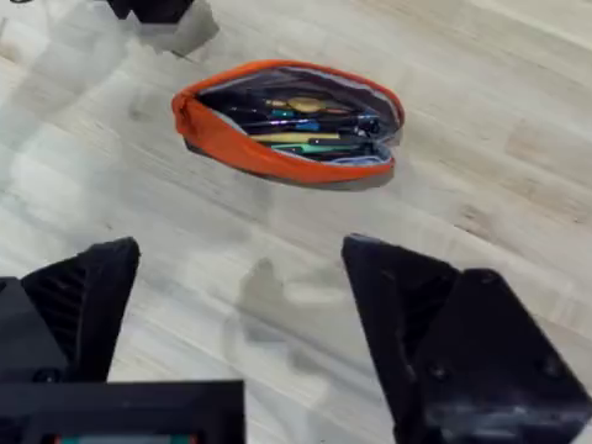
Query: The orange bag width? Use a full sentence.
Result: The real width of the orange bag is roughly 10.7 cm.
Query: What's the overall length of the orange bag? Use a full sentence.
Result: The physical length of the orange bag comes to roughly 23.7 cm.
